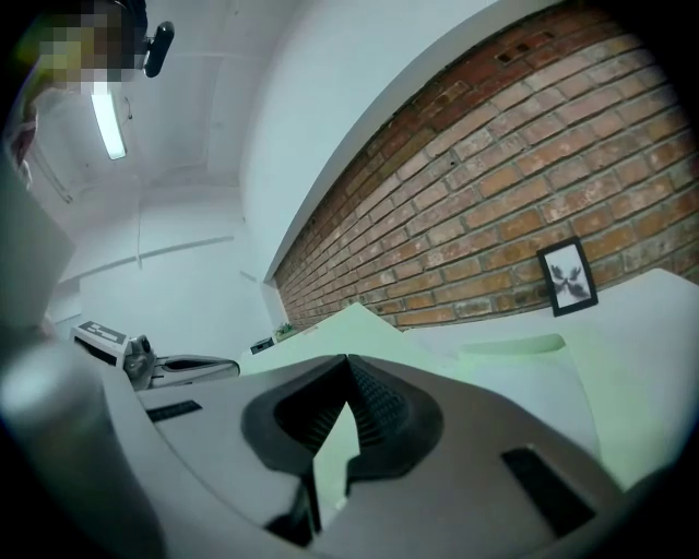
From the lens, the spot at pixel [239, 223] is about 1.96 m away.
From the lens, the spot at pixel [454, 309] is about 0.45 m away.
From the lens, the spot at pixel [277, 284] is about 1.84 m away.
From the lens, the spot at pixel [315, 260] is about 1.04 m away.
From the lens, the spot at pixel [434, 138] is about 0.37 m away.
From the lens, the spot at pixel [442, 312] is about 0.48 m away.
